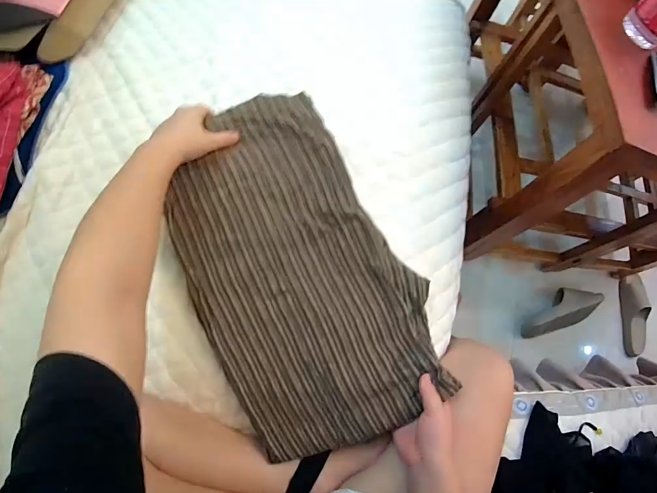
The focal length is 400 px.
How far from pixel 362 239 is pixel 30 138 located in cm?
52.9

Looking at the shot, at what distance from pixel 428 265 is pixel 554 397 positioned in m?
0.33

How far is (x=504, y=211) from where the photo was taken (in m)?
0.72

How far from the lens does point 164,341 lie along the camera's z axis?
0.49 m

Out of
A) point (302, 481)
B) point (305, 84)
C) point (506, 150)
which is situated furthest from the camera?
point (506, 150)

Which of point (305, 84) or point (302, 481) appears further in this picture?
point (305, 84)

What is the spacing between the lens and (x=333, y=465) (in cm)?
49.3

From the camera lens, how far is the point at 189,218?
1.569ft

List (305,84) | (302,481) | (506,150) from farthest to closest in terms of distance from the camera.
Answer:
(506,150), (305,84), (302,481)

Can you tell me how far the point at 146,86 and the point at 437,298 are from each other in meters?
0.54

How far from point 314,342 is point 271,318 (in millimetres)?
61

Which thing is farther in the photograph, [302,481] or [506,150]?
[506,150]

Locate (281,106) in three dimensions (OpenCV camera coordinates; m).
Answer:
(-0.065, -0.192, 0.528)

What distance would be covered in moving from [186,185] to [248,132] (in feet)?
0.36

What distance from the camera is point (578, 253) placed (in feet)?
3.12

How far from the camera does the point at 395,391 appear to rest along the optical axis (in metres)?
0.46

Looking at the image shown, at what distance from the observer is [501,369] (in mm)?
498

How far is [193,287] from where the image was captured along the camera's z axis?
1.552 ft

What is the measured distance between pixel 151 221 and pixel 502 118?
0.77 meters

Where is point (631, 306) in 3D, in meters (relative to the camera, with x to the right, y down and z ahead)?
(0.951, 0.205, 0.993)

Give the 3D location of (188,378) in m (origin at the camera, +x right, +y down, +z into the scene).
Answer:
(-0.184, 0.176, 0.489)

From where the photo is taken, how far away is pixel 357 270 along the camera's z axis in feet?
1.65
